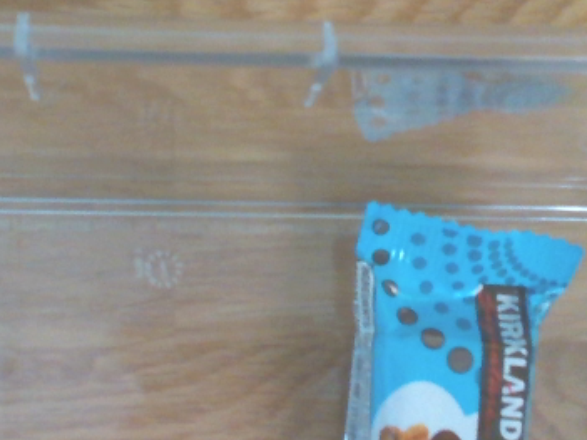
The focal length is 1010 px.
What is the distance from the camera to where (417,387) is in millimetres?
171

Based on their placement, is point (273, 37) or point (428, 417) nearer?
point (273, 37)

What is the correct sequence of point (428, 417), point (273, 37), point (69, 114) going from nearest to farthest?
point (273, 37), point (428, 417), point (69, 114)

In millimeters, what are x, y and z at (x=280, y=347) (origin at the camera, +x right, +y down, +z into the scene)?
(-3, 25, 204)

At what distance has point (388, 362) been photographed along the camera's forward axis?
0.174m

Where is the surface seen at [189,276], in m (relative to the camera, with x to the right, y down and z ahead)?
(-0.021, 0.011, 0.202)

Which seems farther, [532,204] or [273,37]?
[532,204]

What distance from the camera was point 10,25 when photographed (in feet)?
0.414

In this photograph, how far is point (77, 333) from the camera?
0.648 feet

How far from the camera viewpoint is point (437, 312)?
175 millimetres

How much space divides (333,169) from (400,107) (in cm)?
1.9

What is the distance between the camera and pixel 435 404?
0.170 metres

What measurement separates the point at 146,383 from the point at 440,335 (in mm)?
61

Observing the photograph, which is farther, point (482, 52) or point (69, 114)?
point (69, 114)

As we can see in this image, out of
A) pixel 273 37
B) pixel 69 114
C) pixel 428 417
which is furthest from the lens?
pixel 69 114

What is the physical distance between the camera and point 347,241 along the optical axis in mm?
207

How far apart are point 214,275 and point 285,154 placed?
28 mm

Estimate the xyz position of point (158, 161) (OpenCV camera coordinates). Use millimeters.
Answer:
(-27, -12, 202)

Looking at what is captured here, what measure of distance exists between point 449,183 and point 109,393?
3.17 inches

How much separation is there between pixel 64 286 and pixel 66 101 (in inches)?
1.46

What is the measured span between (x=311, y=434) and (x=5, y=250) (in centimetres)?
7.1

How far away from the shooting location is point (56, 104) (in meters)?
0.199

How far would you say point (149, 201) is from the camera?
0.659 feet
